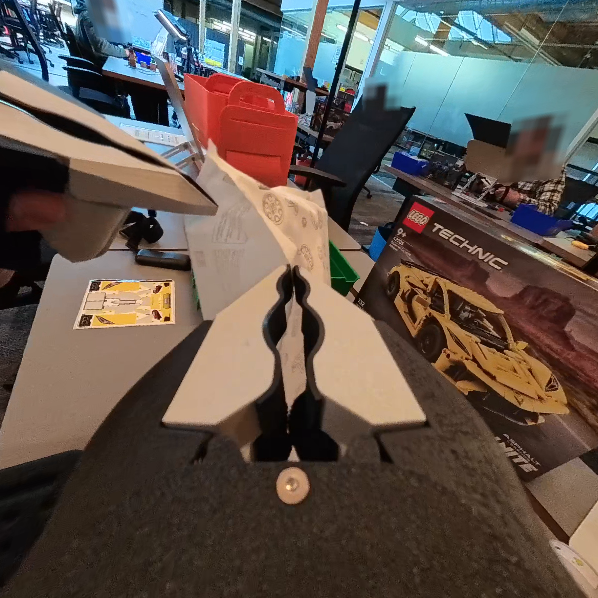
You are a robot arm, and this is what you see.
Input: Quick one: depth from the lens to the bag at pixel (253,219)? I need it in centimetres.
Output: 14.0
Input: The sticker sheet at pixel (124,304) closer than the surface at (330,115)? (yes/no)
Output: Yes.
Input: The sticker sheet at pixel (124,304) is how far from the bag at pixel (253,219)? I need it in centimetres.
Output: 41.6
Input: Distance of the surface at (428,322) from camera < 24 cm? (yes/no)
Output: No.
